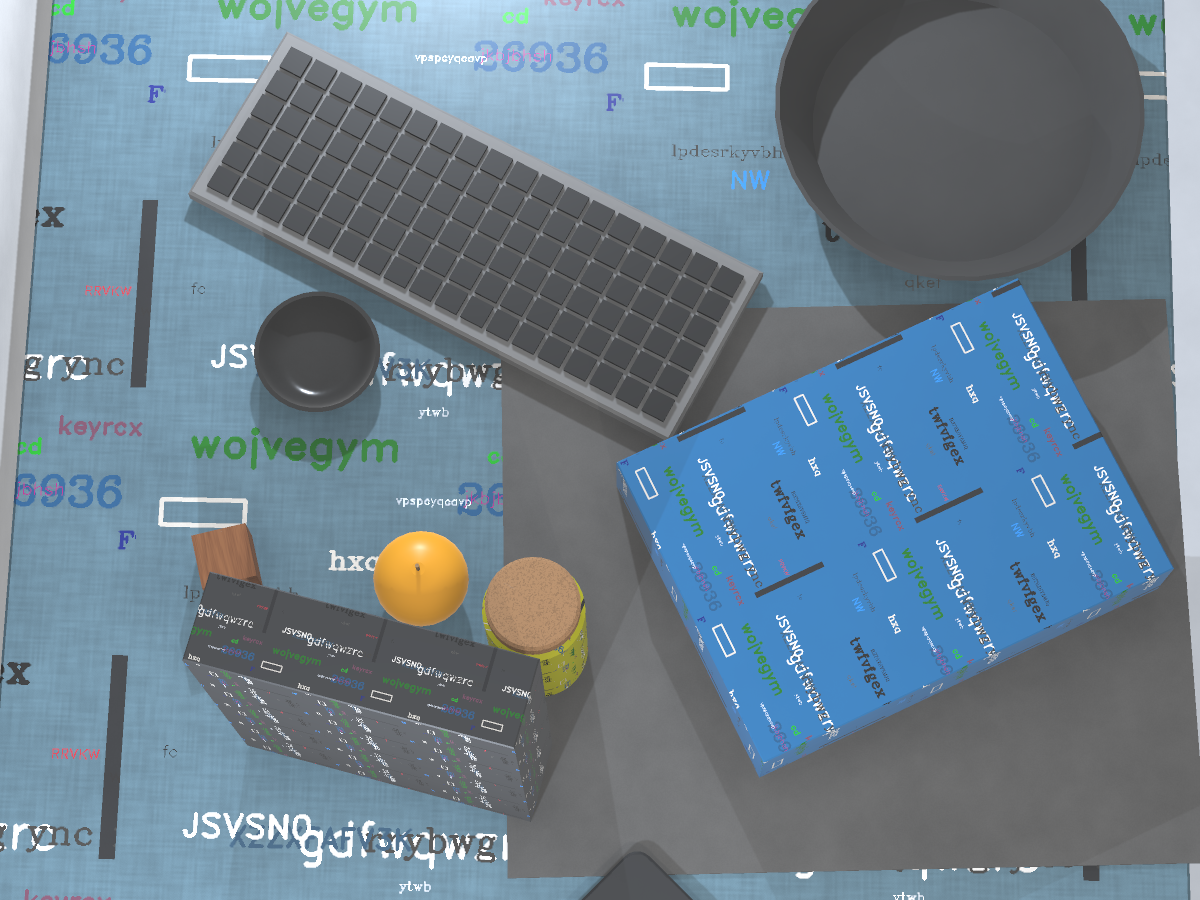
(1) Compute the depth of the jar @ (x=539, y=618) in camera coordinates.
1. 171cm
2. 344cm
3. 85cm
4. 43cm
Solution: 1. 171cm
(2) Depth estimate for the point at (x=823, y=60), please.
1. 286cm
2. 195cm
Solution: 2. 195cm
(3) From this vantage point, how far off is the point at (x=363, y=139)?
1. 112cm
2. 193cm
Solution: 2. 193cm
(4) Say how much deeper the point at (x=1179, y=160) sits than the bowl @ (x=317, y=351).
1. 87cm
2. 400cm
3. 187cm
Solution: 1. 87cm
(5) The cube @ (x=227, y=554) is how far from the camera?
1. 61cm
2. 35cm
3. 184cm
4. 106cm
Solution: 3. 184cm
